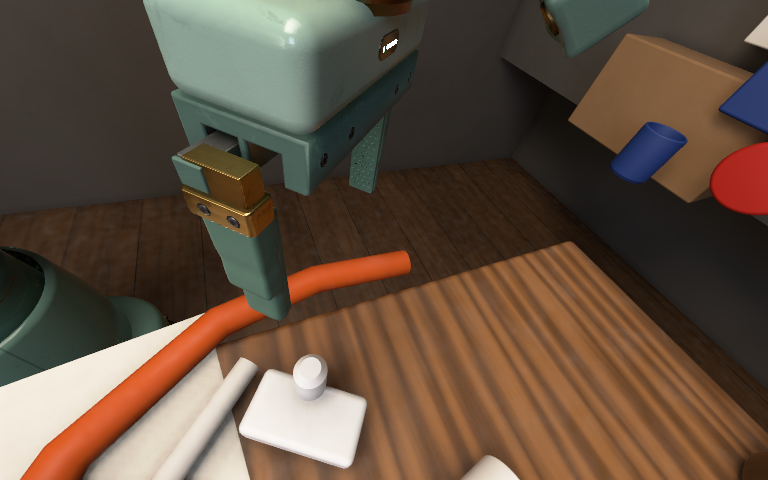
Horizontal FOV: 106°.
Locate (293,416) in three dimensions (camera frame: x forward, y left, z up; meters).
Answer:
(0.325, 0.101, -0.196)

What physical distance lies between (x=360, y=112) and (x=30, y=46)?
1493 millimetres

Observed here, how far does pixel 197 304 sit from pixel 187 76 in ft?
4.25

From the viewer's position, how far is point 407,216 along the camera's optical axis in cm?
169.9

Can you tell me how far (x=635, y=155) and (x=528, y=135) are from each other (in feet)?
5.08

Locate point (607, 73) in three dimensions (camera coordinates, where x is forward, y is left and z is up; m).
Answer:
(1.011, -0.773, 0.576)

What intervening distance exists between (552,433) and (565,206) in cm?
204.0

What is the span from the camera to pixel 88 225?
128.3 cm

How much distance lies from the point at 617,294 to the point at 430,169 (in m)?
1.60

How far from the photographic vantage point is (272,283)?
123mm

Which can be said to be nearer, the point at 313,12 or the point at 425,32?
the point at 313,12

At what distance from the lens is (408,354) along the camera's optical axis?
0.43 meters

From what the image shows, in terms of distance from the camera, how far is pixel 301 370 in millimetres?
302

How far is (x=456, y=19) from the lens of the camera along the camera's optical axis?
1.40 m

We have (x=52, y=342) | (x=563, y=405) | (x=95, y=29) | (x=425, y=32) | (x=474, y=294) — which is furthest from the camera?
(x=425, y=32)

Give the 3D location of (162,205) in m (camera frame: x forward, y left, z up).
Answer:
(1.428, 1.082, 0.169)

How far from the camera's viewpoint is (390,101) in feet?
0.46

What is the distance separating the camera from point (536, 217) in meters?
1.92

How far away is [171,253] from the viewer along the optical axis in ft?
4.16

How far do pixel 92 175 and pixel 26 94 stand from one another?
0.35 metres

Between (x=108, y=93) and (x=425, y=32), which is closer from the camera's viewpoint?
(x=108, y=93)

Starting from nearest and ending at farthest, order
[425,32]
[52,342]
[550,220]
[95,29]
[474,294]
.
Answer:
1. [474,294]
2. [52,342]
3. [95,29]
4. [425,32]
5. [550,220]

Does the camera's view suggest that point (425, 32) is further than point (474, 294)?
Yes
